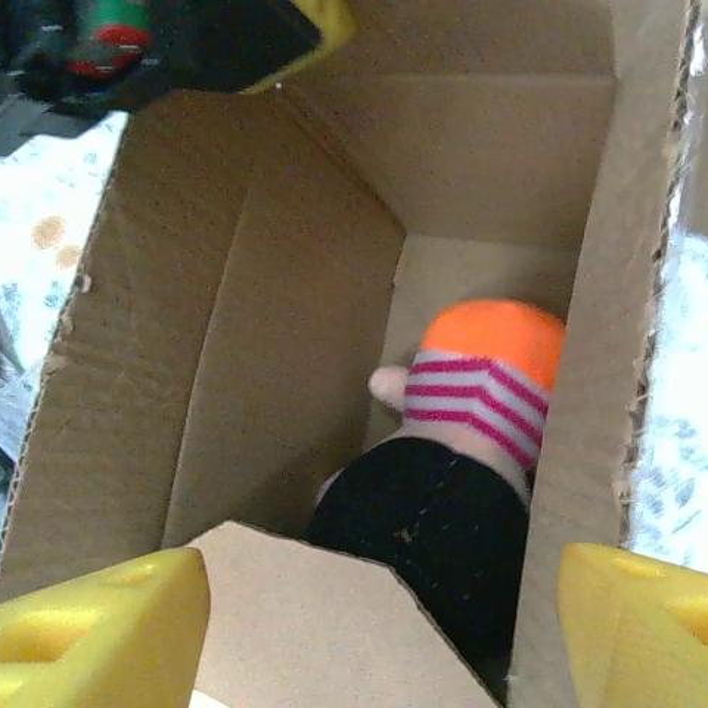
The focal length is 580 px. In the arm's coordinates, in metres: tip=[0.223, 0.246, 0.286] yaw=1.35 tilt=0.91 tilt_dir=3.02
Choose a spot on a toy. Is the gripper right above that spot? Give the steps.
Toy: pixel (483, 376)
Spot straight below the gripper: (420, 605)
Gap right in the picture: about 0.029 m
Gap up in the picture: about 0.099 m
Picture right, in the arm's axes = (cos(yaw), sin(yaw)) = (cos(1.35), sin(1.35)) = (0.219, 0.976)
Picture up, in the arm's axes = (-sin(yaw), cos(yaw)) = (-0.976, 0.219)
Move = gap right * picture right + gap up * picture up = 0.029 * (0.219, 0.976) + 0.099 * (-0.976, 0.219) = (-0.090, 0.050) m
New position = tip + move = (0.223, 0.246) + (-0.090, 0.050) = (0.133, 0.296) m
Distance to move = sqrt((-0.090)^2 + 0.050^2) = 0.103 m
Lined up (within 0.02 m)? 0.103 >= 0.02, so no
